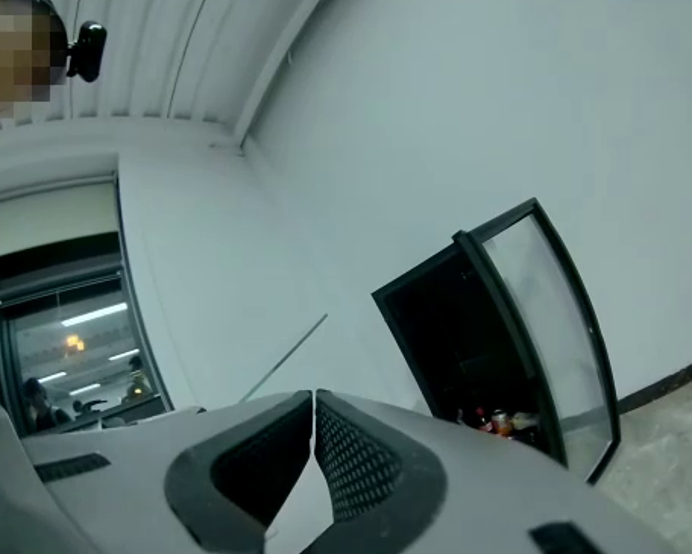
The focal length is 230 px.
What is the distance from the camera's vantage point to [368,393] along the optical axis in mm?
1301

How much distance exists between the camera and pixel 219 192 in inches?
52.83

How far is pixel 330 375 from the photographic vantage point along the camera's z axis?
121.3 cm

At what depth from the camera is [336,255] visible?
1.382m

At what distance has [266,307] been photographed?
117.5cm

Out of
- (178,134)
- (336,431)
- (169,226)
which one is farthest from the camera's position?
(178,134)

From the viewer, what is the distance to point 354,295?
1.355 metres

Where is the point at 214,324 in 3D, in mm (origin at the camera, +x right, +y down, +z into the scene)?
(-612, 227, 962)

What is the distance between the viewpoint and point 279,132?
1.484 metres

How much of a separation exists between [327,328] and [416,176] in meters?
0.964

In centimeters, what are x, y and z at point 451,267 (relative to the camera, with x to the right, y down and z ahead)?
(32.7, -2.7, 68.9)

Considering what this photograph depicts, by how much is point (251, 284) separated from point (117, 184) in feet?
3.812

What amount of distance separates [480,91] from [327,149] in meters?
0.886

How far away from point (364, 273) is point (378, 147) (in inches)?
27.29

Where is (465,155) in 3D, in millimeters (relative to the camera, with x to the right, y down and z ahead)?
(547, -538, 919)

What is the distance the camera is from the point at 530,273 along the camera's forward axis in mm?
852

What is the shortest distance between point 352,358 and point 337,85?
1.675 m

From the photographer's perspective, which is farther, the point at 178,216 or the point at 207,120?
the point at 207,120

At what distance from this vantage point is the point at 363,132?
45.46 inches

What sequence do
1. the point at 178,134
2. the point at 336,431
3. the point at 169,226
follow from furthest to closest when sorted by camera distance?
the point at 178,134
the point at 169,226
the point at 336,431

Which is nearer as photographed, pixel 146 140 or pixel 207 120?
pixel 146 140

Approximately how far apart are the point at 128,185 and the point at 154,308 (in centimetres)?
80.1
